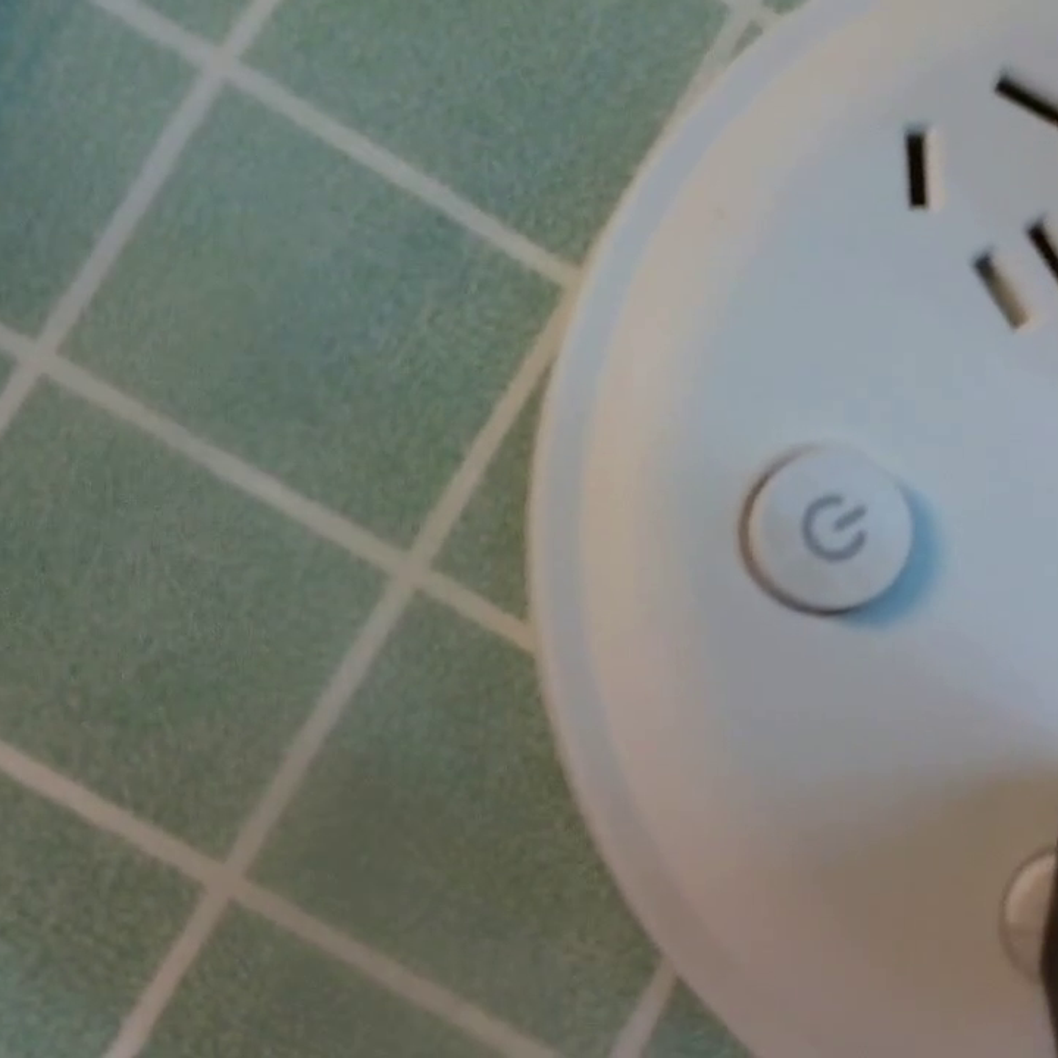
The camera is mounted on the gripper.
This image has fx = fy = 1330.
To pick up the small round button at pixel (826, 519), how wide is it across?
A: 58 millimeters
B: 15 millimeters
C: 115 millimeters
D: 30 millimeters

B

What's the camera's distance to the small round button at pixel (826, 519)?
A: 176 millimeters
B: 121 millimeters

B

